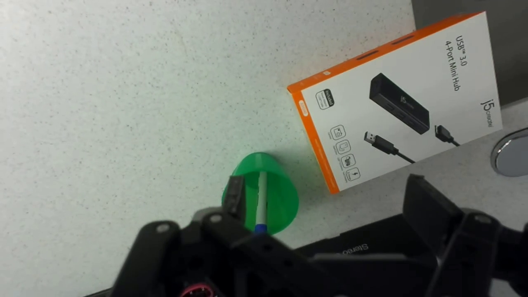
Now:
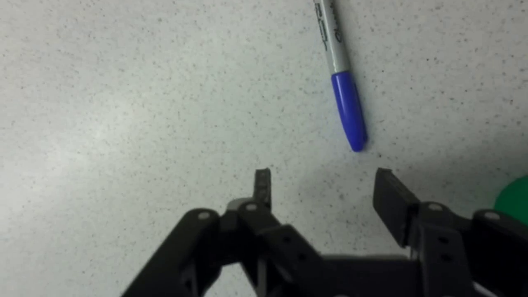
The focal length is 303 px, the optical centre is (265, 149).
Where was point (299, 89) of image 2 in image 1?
[148, 83]
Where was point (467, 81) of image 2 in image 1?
[238, 99]
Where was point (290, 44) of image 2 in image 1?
[144, 54]
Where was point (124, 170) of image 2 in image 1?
[14, 112]
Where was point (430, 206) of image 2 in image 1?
on the gripper
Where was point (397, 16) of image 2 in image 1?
[207, 55]
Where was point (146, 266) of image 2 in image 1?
on the gripper
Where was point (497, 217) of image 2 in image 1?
on the gripper
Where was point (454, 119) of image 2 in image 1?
[231, 116]
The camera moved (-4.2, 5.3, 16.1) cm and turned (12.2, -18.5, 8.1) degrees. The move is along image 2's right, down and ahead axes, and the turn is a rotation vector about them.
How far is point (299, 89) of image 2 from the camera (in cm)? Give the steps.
In image 1: (148, 83)
Lens distortion: small
Without the rotation = (148, 83) rotated by (-12.2, 18.5, -8.1) degrees = (249, 160)
Parallax in y = 160 - 89 = 71 px
Pixels from centre = 160 - 149 = 11 px
Depth = (focal length × move down - pixels from centre × move ahead) / parallax = (303 × 5.3 - 11 × 16.1) / 71 = (1605.9 - 177.1) / 71 = 1428.8 / 71 = 20.1 cm
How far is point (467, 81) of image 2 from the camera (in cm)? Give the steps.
In image 1: (238, 99)
Lens distortion: small
Without the rotation = (238, 99) rotated by (-12.2, 18.5, -8.1) degrees = (335, 161)
Parallax in x = 335 - 467 = -132 px
Pixels from centre = 335 - 265 = 70 px
Depth = (focal length × move right - pixels from centre × move ahead) / parallax = (303 × (-4.2) - 70 × 16.1) / (-132) = (-1272.6 - 1127) / (-132) = -2399.6 / (-132) = 18.2 cm
